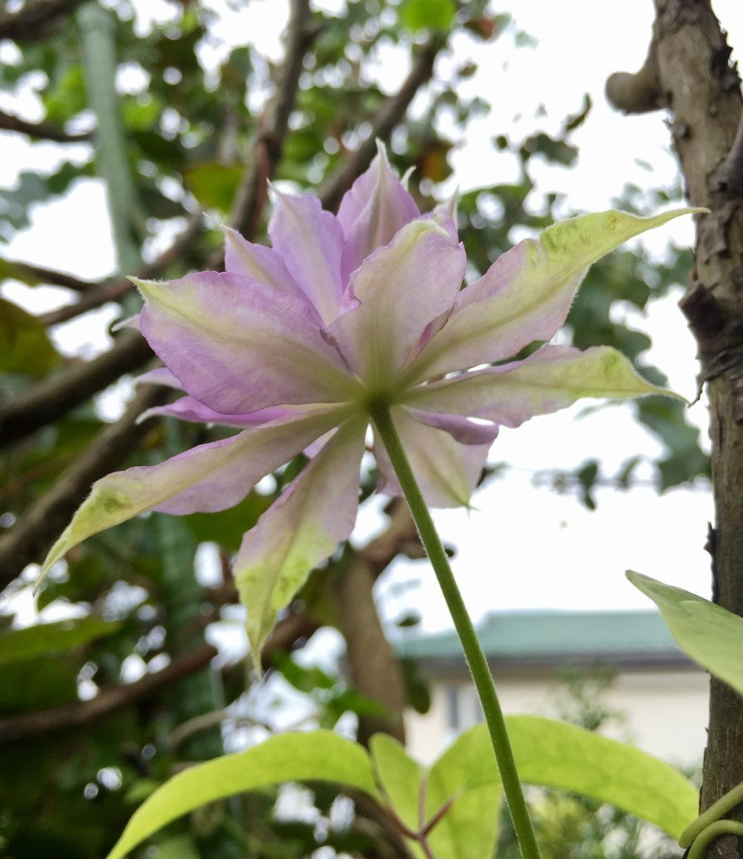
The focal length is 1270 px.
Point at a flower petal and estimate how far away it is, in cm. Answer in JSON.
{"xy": [194, 477], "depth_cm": 23.1}
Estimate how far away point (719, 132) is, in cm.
25.8
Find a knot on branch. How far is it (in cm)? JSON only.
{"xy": [637, 86], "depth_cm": 28.6}
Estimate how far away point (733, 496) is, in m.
0.227
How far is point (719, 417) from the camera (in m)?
0.235
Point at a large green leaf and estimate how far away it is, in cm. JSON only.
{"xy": [572, 769], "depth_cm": 26.4}
